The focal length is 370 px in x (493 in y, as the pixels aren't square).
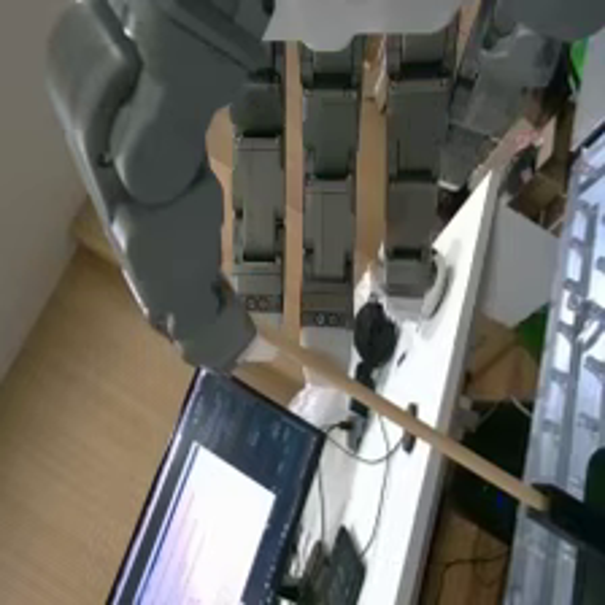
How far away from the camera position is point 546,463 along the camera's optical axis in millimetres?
213

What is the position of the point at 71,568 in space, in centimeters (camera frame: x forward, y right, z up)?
(214.2, -137.1, -117.6)

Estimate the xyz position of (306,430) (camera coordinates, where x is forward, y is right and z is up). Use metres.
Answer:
(0.826, 0.000, -0.218)

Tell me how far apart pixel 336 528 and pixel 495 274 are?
0.505 m

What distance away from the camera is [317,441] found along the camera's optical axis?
81.7 centimetres

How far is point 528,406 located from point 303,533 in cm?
61.3

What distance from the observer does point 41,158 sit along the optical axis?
1899mm

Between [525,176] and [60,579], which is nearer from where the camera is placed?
[525,176]

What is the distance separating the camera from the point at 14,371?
91.24 inches

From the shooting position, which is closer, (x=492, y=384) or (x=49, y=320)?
(x=492, y=384)

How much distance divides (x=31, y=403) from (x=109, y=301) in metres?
0.650

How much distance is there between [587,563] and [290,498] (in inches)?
27.24

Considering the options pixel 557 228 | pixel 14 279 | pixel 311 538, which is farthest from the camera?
pixel 14 279

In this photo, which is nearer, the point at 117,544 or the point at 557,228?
the point at 557,228

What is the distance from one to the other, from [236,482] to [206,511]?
79 mm

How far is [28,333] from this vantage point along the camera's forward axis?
235.7 centimetres

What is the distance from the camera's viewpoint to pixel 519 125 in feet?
6.059

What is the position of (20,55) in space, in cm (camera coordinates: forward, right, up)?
(157.0, -122.1, 79.1)

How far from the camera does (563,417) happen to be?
0.700 feet

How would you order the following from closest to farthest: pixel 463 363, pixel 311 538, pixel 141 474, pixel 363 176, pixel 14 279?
pixel 463 363 → pixel 311 538 → pixel 14 279 → pixel 141 474 → pixel 363 176

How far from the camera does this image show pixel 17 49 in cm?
154.6

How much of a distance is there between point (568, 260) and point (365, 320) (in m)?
0.624

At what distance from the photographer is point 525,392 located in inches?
57.94
